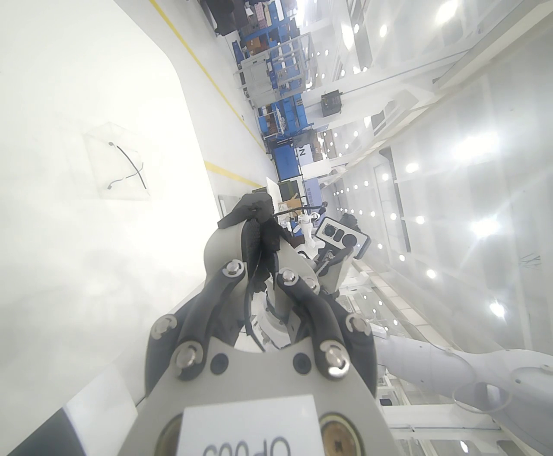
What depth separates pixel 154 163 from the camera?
0.383m

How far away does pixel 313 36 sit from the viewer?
4.912 m

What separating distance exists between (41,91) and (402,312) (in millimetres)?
7136

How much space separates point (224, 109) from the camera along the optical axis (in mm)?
3132

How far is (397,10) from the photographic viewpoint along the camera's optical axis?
4125 mm

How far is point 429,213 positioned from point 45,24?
6300 millimetres

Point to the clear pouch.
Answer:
[97, 144]

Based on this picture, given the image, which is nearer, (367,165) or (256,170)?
(256,170)

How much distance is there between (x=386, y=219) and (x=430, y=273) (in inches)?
75.47

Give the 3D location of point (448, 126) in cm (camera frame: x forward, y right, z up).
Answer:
(422.1, 399.6, 219.7)

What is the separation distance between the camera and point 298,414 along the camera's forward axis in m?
0.049

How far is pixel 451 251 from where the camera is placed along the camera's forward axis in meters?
4.404

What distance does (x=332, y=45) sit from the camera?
4.998 m

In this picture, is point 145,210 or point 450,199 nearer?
point 145,210

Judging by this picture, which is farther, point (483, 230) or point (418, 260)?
point (418, 260)

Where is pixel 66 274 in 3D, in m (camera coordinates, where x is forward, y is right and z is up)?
(0.211, -0.218, -0.053)

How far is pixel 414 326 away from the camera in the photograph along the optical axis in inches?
203.52

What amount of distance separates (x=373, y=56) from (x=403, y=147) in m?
2.374
